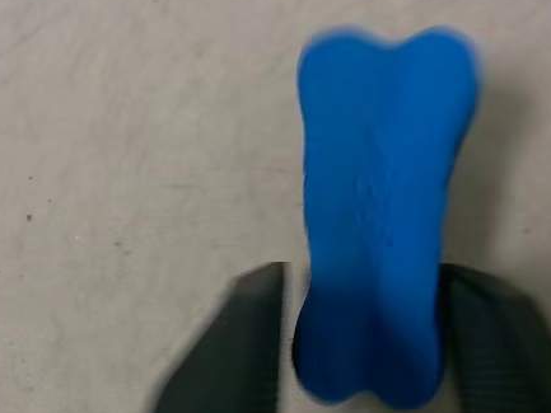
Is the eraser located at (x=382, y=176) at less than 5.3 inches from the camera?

Yes

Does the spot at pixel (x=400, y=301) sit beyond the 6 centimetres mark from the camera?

Yes

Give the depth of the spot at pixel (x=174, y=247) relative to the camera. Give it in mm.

Around 124 millimetres

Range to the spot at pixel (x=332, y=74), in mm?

Around 90 millimetres

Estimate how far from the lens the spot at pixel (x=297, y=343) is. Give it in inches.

Around 4 inches

